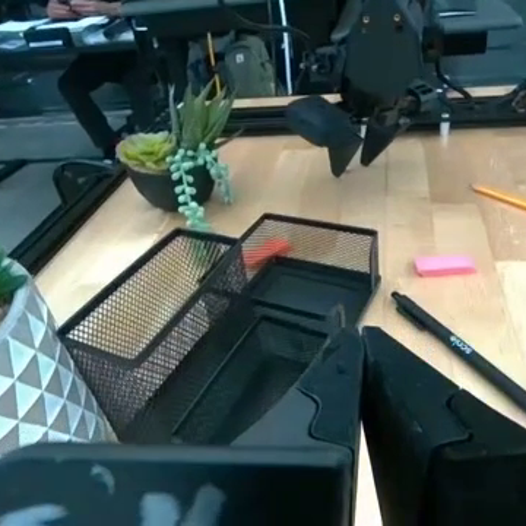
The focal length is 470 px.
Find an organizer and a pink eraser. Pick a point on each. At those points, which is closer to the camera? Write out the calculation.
Organizer: pixel (222, 363), depth ≈ 29.9 cm
Pink eraser: pixel (434, 265), depth ≈ 40.1 cm
Compare the depths: 29.9 < 40.1
Answer: organizer
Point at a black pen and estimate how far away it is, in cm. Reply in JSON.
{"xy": [427, 323], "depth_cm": 34.6}
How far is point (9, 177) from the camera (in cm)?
264.9
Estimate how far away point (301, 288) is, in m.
0.398
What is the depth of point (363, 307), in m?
0.368
